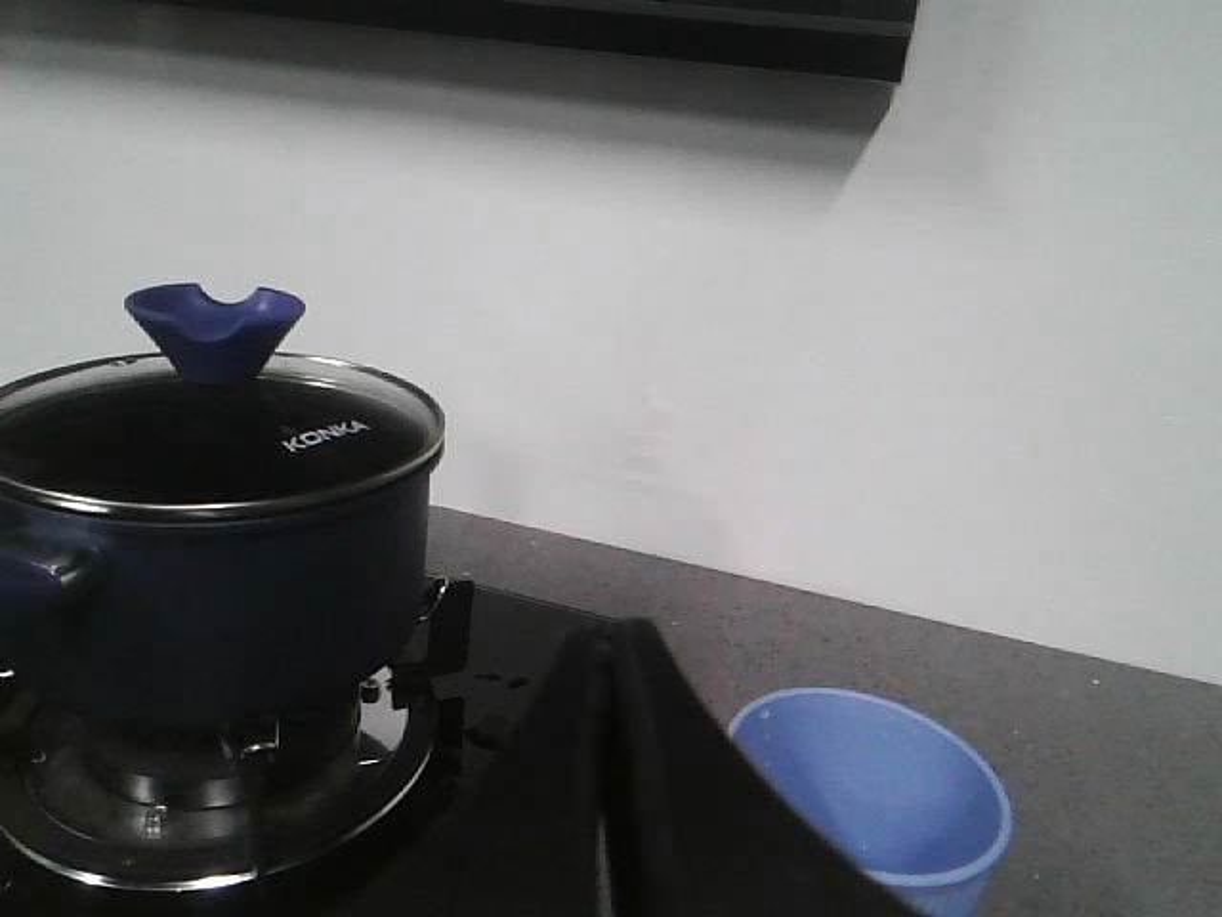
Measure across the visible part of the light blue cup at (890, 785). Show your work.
True size ≈ 8.2 cm
Endpoints: (781, 692), (992, 871)
Apparent size = √((992 − 781)² + (871 − 692)²) = 277 px
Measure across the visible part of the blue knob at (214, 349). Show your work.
True size ≈ 3.2 cm
Endpoints: (214, 298), (214, 383)
Apparent size = 383 − 298 = 85 px
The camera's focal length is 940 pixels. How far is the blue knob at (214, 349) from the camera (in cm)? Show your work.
Depth = focal length × true size ÷ apparent size = 940 × 3.2 ÷ 85 = 35.4 cm
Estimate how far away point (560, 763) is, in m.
0.080
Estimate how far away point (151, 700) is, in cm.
30.6
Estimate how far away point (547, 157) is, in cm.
56.9
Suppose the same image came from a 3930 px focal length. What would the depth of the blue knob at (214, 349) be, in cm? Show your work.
Depth = focal length × true size ÷ apparent size = 3930 × 3.2 ÷ 85 = 148.0 cm
